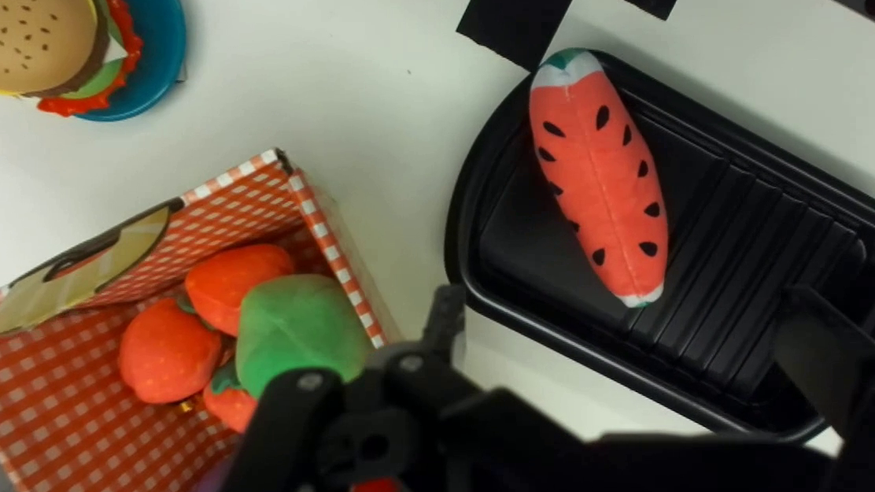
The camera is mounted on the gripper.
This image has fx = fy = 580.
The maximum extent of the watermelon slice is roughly 5.1 inches.
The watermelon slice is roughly 2.1 inches across.
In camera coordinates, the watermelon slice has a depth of 11.0 inches.
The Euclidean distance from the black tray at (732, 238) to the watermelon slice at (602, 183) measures 4.1 inches.
